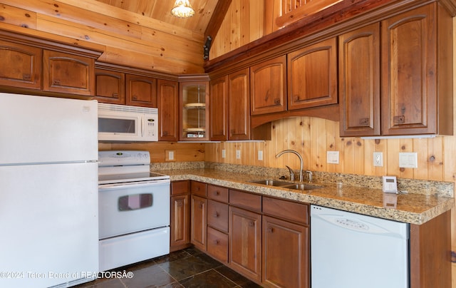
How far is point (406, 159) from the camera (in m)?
1.921
